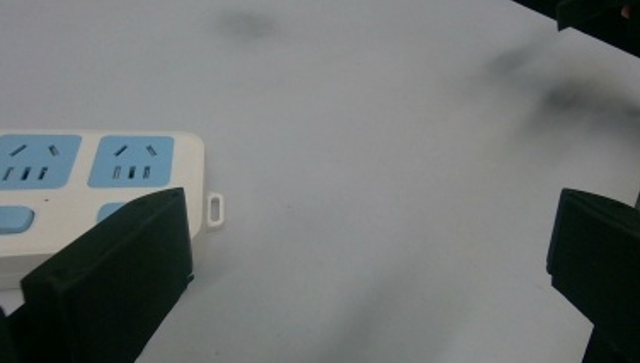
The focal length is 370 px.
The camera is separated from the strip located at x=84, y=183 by 170 mm.
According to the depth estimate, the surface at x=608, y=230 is 68 mm from the camera.
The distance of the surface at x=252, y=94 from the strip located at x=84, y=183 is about 140 mm.
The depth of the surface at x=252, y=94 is 280 mm.
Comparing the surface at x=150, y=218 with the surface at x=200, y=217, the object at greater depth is the surface at x=200, y=217.
